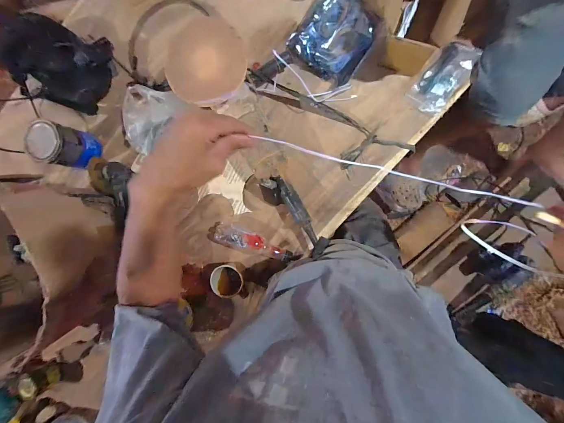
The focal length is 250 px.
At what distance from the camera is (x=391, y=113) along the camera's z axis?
627mm

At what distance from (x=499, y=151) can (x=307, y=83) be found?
1236mm

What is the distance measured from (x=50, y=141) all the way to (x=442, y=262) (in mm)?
1469

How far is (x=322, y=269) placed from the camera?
46.4cm

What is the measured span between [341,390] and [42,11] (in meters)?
2.22

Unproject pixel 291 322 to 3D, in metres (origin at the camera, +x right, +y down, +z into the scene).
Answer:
(0.014, 0.161, 0.365)

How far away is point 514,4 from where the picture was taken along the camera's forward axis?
521 mm

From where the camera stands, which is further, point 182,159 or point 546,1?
point 546,1

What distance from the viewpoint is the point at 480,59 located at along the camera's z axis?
57.6 centimetres

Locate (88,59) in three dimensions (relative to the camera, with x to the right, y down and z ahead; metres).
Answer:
(-0.502, -0.394, 0.652)

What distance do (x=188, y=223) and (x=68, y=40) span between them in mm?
532

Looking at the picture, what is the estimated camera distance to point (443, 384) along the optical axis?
0.23m

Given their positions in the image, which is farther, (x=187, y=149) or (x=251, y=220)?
(x=251, y=220)

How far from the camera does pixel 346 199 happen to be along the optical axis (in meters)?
0.65

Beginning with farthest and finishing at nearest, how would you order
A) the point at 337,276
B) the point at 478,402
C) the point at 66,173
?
the point at 66,173
the point at 337,276
the point at 478,402

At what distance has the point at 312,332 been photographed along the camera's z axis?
0.33 meters

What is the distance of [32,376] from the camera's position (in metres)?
0.68

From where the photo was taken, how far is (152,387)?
0.25m

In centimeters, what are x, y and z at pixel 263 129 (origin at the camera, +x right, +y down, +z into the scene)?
(-4.1, -18.6, 56.9)

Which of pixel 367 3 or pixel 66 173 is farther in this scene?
pixel 66 173

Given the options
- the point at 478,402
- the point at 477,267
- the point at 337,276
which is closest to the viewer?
the point at 478,402

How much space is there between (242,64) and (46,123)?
511 millimetres

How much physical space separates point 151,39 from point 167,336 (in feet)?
2.52
